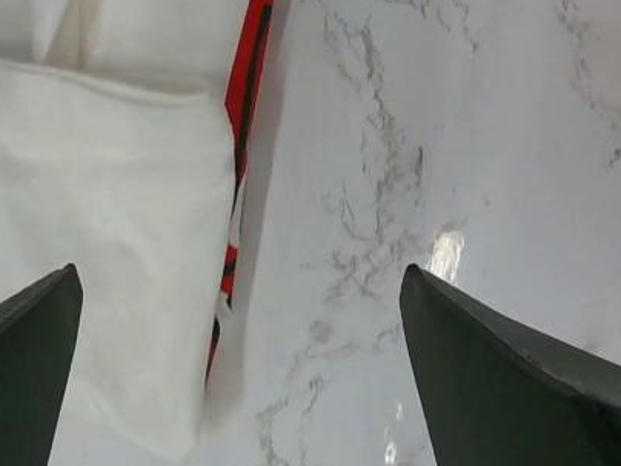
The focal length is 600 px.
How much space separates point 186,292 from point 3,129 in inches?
5.40

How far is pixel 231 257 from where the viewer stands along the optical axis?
0.32 meters

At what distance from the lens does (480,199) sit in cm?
31.6

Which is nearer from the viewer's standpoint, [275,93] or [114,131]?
[114,131]

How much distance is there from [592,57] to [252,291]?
208 mm

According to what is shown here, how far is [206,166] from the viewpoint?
290 millimetres

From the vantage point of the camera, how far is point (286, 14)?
310 mm

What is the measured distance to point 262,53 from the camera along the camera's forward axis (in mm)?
300

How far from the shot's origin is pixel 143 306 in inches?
12.45

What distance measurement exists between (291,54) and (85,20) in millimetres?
110

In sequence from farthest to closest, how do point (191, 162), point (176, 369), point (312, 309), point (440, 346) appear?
point (312, 309)
point (176, 369)
point (191, 162)
point (440, 346)

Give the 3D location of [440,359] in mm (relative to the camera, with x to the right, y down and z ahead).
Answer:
(26, 25, 125)

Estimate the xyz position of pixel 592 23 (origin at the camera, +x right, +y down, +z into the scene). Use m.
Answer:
(0.134, -0.100, 0.295)

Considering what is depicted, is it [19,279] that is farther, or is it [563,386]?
[19,279]

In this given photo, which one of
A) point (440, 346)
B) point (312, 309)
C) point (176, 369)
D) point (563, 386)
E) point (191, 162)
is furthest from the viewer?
point (312, 309)

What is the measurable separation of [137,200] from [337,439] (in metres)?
0.17

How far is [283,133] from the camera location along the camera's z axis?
32.1cm

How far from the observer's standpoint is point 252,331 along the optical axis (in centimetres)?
34.3

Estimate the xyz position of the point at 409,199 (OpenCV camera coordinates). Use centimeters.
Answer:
(5.1, -1.8, 32.0)

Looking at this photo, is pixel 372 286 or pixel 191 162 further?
pixel 372 286

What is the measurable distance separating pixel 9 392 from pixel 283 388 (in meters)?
0.26

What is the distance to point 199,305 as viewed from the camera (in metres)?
0.31

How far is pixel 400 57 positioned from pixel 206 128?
106mm
